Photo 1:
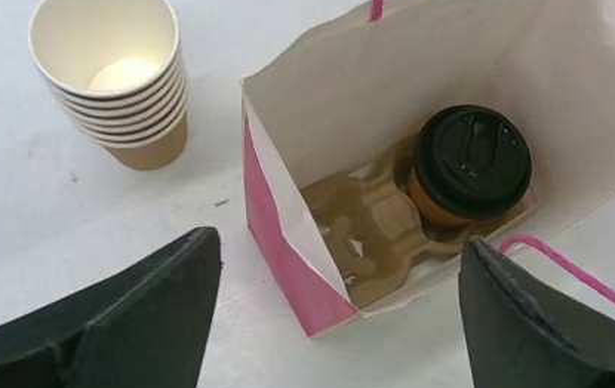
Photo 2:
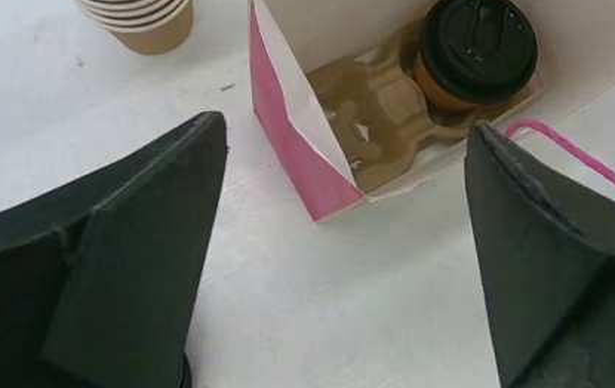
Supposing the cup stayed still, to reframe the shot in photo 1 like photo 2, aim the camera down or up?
down

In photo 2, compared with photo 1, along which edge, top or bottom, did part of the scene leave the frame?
top

